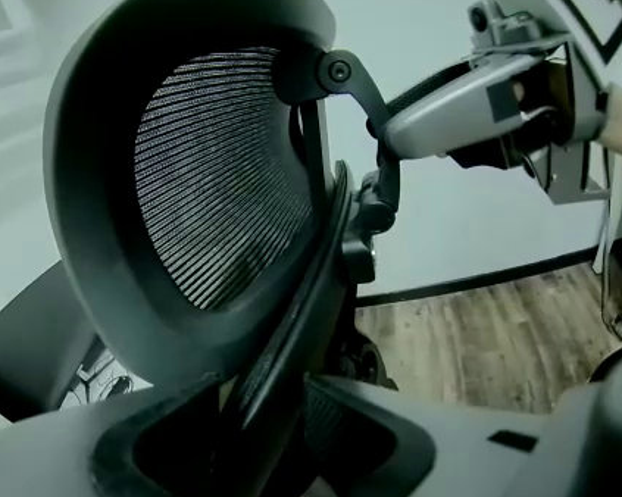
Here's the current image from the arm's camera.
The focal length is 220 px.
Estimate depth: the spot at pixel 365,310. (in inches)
50.1in
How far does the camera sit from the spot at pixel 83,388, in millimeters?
450mm
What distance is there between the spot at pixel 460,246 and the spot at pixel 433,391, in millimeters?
654mm
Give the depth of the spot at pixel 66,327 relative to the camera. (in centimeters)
46.6cm
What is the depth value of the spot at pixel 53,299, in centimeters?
44.9cm
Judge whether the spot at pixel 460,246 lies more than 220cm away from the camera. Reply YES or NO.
NO
